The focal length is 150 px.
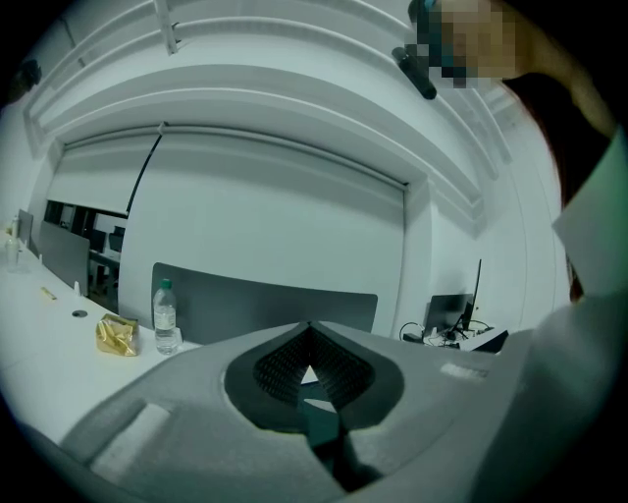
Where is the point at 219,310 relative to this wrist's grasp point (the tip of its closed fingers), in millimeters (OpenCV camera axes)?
(-297, 139, 290)

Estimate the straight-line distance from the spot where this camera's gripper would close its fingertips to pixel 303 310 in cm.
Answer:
39.4

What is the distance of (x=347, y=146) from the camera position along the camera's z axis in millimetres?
783

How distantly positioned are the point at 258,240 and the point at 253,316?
395mm

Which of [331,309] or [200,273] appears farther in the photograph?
[331,309]

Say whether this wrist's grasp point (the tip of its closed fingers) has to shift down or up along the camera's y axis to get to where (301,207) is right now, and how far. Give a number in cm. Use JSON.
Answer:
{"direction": "up", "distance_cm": 28.2}

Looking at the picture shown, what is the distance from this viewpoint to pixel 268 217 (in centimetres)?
73.3

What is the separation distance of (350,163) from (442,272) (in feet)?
3.371

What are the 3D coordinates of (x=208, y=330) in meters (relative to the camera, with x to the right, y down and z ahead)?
(-0.334, 0.262, 0.387)

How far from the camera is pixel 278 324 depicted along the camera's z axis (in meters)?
0.448

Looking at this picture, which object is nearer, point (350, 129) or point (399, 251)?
point (350, 129)

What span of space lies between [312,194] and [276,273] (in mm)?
480

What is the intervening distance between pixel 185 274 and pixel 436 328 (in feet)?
4.124

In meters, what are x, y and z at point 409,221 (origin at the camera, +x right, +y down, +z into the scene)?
(0.707, -0.204, 0.947)

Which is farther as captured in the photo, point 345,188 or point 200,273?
point 345,188

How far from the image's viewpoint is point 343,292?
1.685 feet

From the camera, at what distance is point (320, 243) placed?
0.798 meters

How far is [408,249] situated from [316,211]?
0.690 meters

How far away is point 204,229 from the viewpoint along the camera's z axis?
642 millimetres

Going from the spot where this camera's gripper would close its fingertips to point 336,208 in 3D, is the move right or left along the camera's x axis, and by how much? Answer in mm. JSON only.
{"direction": "right", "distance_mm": 134}

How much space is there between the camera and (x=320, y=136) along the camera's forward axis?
734 millimetres

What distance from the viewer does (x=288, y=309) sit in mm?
459

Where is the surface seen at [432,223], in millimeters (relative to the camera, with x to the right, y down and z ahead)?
(769, -168, 786)

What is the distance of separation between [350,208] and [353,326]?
0.651m

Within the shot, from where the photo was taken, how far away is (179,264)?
0.594 m

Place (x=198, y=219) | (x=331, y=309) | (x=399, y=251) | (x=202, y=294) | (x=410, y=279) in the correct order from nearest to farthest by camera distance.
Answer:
(x=202, y=294) → (x=331, y=309) → (x=198, y=219) → (x=410, y=279) → (x=399, y=251)

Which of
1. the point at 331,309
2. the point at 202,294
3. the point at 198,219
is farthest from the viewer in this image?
the point at 198,219
